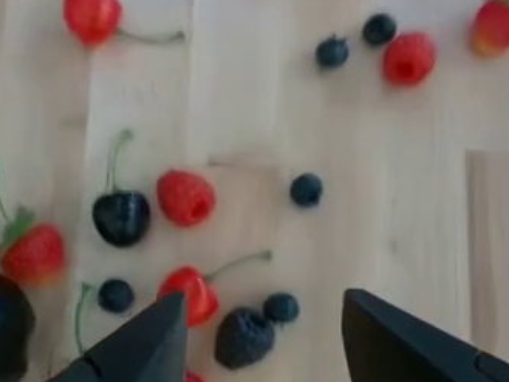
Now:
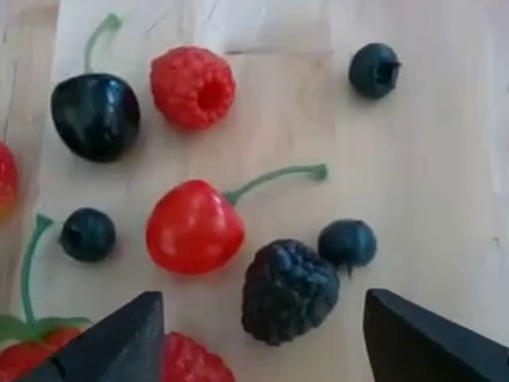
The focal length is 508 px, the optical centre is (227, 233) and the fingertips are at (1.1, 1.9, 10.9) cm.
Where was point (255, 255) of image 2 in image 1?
[224, 317]
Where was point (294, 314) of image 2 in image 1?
[246, 355]
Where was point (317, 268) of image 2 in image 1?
[261, 329]
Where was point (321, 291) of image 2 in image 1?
[262, 343]
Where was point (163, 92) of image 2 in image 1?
[167, 205]
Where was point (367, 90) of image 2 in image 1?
[301, 202]
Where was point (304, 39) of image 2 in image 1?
[261, 156]
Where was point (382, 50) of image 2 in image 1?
[313, 180]
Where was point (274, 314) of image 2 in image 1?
[235, 355]
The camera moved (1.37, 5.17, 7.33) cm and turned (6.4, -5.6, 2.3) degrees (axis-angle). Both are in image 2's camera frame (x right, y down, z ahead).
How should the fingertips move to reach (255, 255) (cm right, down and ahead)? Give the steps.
In image 1: (224, 317)
Lens distortion: small
With the camera's turn undone = (224, 317) rotated by (-6.4, 5.6, -2.3) degrees = (279, 376)
Parallax in y = 376 − 255 = 121 px
Pixels from centre = 376 − 233 = 143 px
Depth = (focal length × move down − pixels from centre × move ahead) / parallax = (508 × 5.17 − 143 × 7.33) / 121 = (2626.36 − 1048.19) / 121 = 1578.17 / 121 = 13.0 cm
Right of the camera = (x − centre x) × depth / focal length = (255 − 227) × 13.0 / 508 = 0.7 cm
Down from the camera = (y − centre y) × depth / focal length = (255 − 233) × 13.0 / 508 = 0.6 cm
From the fingertips = (right, down, depth) − fingertips = (0.7, 0.6, 13.0) − (1.1, 1.9, 10.9) = (-0.4, -1.3, 2.1) cm
Between the fingers? no
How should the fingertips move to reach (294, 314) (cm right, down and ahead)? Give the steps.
In image 1: (246, 355)
Lens distortion: small
With the camera's turn undone = (246, 355) rotated by (-6.4, 5.6, -2.3) degrees = (304, 416)
Parallax in y = 416 − 314 = 102 px
Pixels from centre = 416 − 233 = 183 px
Depth = (focal length × move down − pixels from centre × move ahead) / parallax = (508 × 5.17 − 183 × 7.33) / 102 = (2626.36 − 1341.39) / 102 = 1284.97 / 102 = 12.6 cm
Right of the camera = (x − centre x) × depth / focal length = (294 − 227) × 12.6 / 508 = 1.7 cm
Down from the camera = (y − centre y) × depth / focal length = (314 − 233) × 12.6 / 508 = 2.0 cm
From the fingertips = (right, down, depth) − fingertips = (1.7, 2.0, 12.6) − (1.1, 1.9, 10.9) = (0.6, 0.1, 1.7) cm
Between the fingers? no
